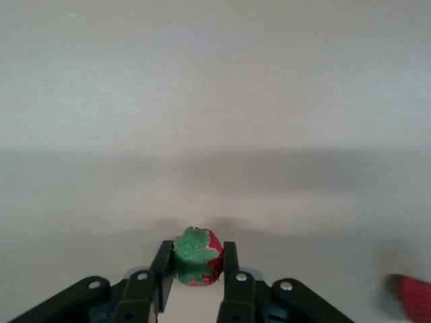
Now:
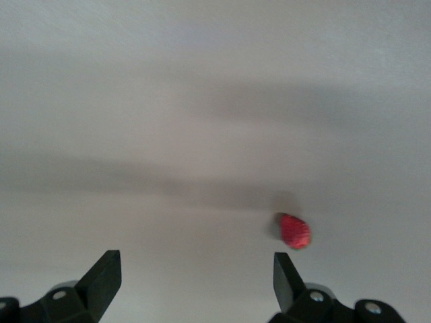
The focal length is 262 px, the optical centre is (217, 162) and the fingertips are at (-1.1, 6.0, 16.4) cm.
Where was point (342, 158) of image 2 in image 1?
out of view
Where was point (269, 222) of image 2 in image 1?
[378, 290]
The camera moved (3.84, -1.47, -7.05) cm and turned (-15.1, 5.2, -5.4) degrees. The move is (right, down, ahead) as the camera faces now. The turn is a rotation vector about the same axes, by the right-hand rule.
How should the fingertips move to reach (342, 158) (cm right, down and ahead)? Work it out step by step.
Match in image 1: out of view, so can't triangulate
Depth by eye: about 26.2 cm
Right of the camera = (x - centre x) * depth / focal length = (342 - 217) * 26.2 / 262 = 12.5 cm
Down from the camera = (y - centre y) * depth / focal length = (158 - 162) * 26.2 / 262 = -0.4 cm
Offset = (right, down, depth) - fingertips = (12.5, -0.4, 26.2) - (-1.1, 6.0, 16.4) = (13.6, -6.4, 9.8) cm
Between the fingers? no
